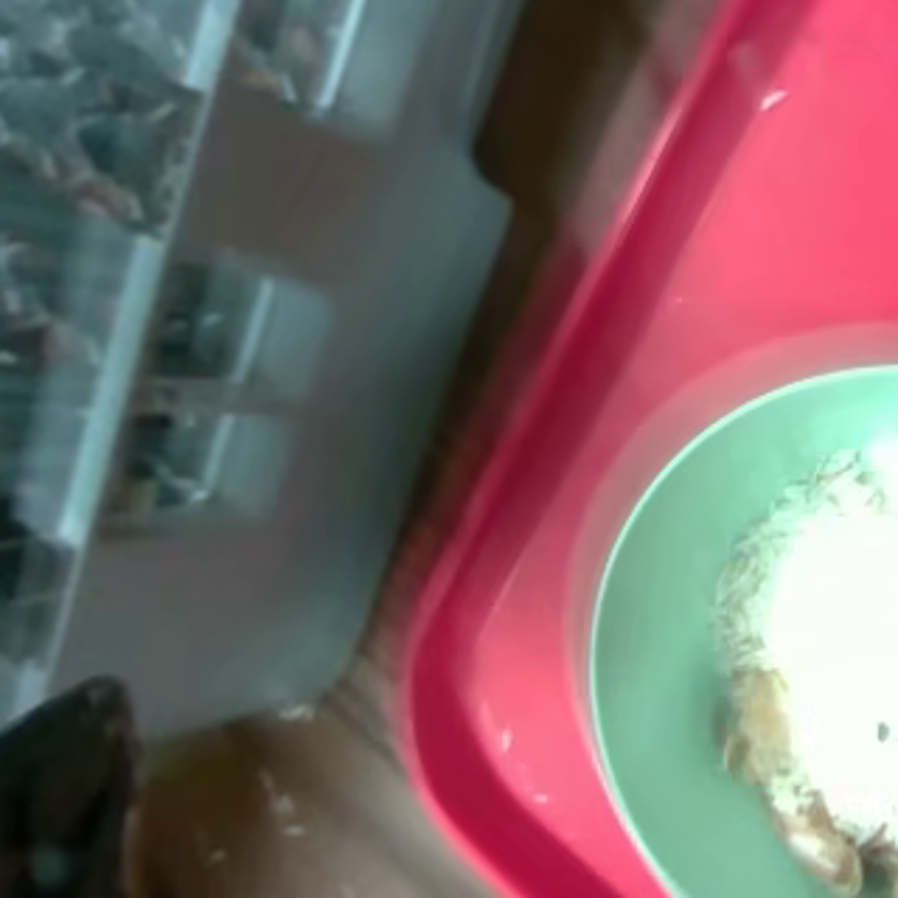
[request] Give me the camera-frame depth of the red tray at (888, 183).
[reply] 209mm
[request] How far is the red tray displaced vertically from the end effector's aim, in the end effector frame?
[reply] Up: 27mm
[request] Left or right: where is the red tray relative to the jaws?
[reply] Right
